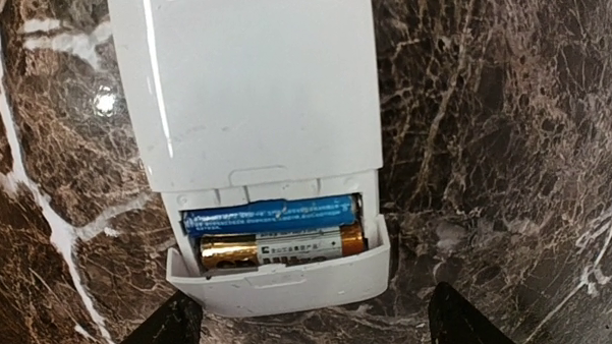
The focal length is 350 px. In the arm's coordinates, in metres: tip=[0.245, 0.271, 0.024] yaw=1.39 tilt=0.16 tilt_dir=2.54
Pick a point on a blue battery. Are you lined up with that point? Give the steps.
Blue battery: pixel (264, 217)
Going straight down, the gripper lands at: (315, 303)
Gap right in the picture ≈ -0.012 m
Gap up in the picture ≈ 0.033 m
Picture right, in the arm's axes = (cos(yaw), sin(yaw)) = (cos(1.39), sin(1.39)) = (0.180, 0.984)
Picture up, in the arm's axes = (-sin(yaw), cos(yaw)) = (-0.984, 0.180)
Move = gap right × picture right + gap up × picture up = -0.012 × (0.180, 0.984) + 0.033 × (-0.984, 0.180) = (-0.035, -0.006) m
Goal = tip + move = (0.245, 0.271) + (-0.035, -0.006) = (0.210, 0.265) m
Length of the move = √((-0.035)² + (-0.006)²) = 0.036 m
Lined up (within 0.02 m)? 0.036 ≥ 0.02, so no
